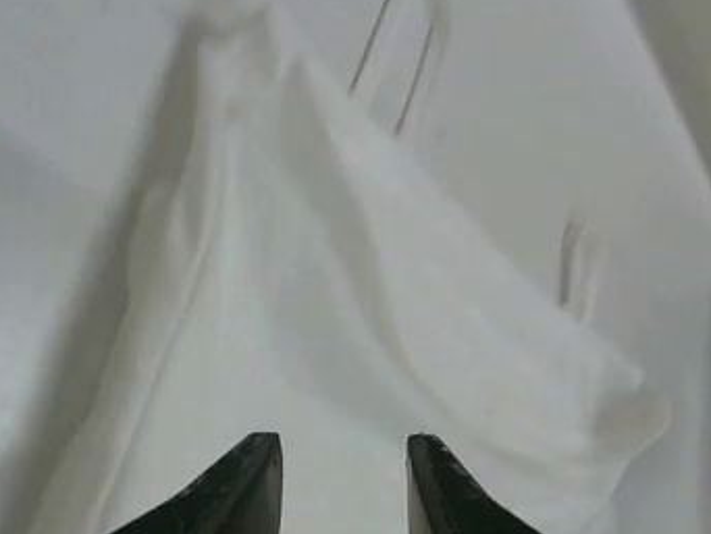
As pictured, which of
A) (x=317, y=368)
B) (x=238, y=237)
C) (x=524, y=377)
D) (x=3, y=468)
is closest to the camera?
(x=3, y=468)

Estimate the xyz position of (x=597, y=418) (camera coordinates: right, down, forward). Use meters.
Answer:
(0.133, 0.083, 0.436)

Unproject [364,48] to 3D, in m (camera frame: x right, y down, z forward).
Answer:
(0.003, -0.074, 0.289)

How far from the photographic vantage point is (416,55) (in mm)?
316

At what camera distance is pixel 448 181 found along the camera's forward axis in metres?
0.327

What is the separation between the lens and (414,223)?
0.306 meters

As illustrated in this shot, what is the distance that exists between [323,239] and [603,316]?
0.245 meters

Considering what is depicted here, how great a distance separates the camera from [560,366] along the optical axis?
40.1 cm

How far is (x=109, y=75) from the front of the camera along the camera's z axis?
0.204 m

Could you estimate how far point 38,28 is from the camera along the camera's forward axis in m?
0.190

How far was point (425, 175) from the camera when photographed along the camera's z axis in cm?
31.4

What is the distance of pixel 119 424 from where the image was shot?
0.195 metres

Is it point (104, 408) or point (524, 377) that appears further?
point (524, 377)

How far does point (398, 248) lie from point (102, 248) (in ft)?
0.410

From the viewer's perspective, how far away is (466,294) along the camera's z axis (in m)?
0.333

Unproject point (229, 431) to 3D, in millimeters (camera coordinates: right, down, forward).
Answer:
(-35, 46, 223)

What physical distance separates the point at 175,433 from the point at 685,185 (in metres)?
0.486

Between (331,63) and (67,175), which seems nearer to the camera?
(67,175)

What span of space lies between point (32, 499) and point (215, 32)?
0.134m

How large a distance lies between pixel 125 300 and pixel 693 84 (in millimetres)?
518

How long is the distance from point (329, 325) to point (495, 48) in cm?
17.0

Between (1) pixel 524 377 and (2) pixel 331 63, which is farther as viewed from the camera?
(1) pixel 524 377

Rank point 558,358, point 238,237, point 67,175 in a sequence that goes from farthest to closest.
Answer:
point 558,358
point 238,237
point 67,175
